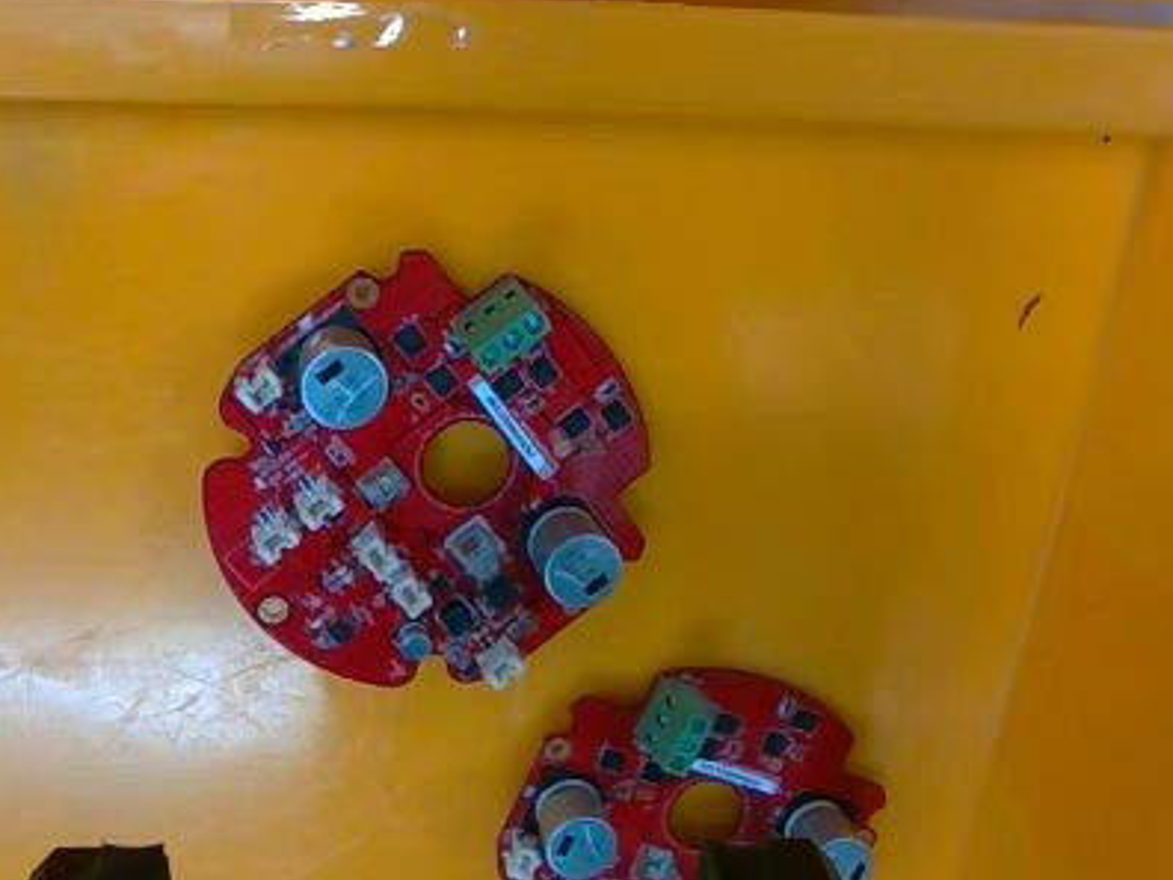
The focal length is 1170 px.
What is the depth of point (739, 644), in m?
0.269
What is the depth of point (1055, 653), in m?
0.264
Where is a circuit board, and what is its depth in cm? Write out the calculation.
Position in the image: (336, 525)
Edges: (260, 620), (593, 335)
Size in the image = √((593 − 260)² + (620 − 335)²) = 438 px
True size ≈ 9.0 cm
Distance from the camera = focal length × true size / size in the image = 1170 × 9.0 / 438 = 24.0 cm
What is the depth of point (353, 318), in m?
0.227
